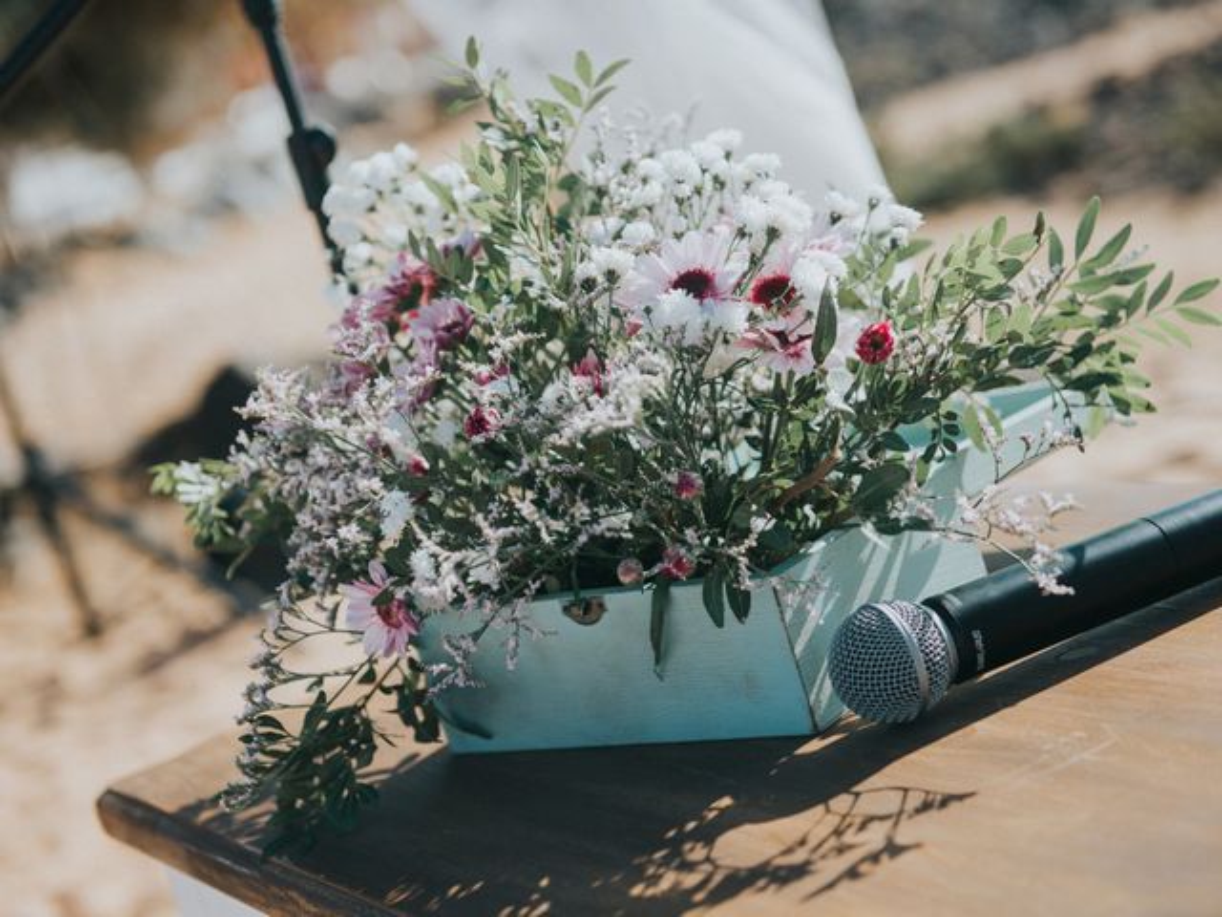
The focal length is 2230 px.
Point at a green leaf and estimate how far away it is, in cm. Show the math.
Position in the image: (659, 621)
Edge pixels: (655, 673), (661, 577)
Apparent size = √((661 − 655)² + (673 − 577)²) = 96 px
True size ≈ 3.9 cm
Distance = focal length × true size ÷ apparent size = 2230 × 3.9 ÷ 96 = 90.6 cm
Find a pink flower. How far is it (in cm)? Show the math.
Position in the image: (684, 270)
Edge pixels: (629, 287), (728, 256)
Apparent size = √((728 − 629)² + (287 − 256)²) = 104 px
True size ≈ 4.1 cm
Distance = focal length × true size ÷ apparent size = 2230 × 4.1 ÷ 104 = 87.9 cm
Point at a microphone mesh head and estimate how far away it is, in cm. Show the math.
Position in the image: (892, 661)
Edge pixels: (831, 679), (951, 642)
Apparent size = √((951 − 831)² + (679 − 642)²) = 126 px
True size ≈ 5.1 cm
Distance = focal length × true size ÷ apparent size = 2230 × 5.1 ÷ 126 = 90.3 cm
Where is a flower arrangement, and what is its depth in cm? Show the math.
Position in the image: (621, 402)
Edge pixels: (209, 547), (1125, 234)
Apparent size = √((1125 − 209)² + (547 − 234)²) = 968 px
True size ≈ 40.8 cm
Distance = focal length × true size ÷ apparent size = 2230 × 40.8 ÷ 968 = 94.0 cm
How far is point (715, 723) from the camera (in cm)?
94.6
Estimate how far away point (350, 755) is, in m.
0.950
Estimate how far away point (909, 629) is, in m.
0.899
